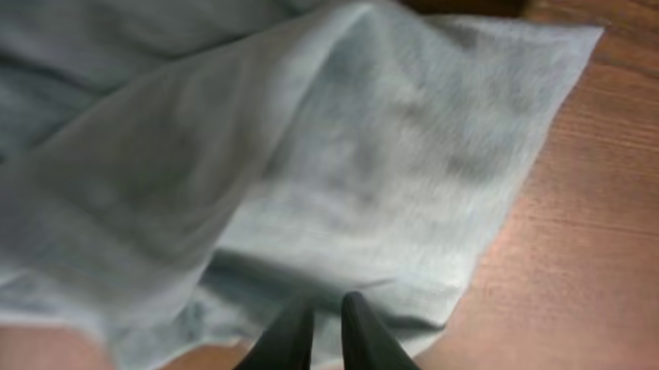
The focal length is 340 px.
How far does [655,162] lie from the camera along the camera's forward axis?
0.16 m

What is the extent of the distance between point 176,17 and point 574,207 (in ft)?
0.64

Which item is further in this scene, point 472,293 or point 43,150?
point 472,293

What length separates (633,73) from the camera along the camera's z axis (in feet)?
0.44

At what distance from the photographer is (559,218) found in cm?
16.9

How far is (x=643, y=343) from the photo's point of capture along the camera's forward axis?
0.23 metres

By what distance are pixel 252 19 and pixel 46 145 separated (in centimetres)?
9.8

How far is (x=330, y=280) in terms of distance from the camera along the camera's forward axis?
0.18 meters

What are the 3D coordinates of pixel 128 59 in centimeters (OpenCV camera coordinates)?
(-7.2, -4.5, 11.9)

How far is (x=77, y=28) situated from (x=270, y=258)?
119mm

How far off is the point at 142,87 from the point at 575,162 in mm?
185

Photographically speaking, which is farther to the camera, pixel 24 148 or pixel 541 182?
pixel 541 182

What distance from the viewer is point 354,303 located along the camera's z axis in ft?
0.27

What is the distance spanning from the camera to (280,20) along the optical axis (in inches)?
4.50

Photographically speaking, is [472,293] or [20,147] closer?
[20,147]

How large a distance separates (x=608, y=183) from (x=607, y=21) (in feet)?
0.26

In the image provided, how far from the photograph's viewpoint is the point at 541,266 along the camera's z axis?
0.609 ft

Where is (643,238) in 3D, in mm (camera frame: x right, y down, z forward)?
(170, 29, 182)

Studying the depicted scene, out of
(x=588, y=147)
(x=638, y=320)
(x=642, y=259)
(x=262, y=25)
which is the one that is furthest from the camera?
(x=638, y=320)

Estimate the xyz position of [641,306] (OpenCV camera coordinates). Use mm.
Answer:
(197, 77, 213)

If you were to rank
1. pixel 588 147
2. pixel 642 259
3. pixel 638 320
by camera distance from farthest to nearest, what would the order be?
pixel 638 320
pixel 642 259
pixel 588 147

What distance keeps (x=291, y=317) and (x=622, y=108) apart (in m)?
0.16

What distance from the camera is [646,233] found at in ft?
0.59
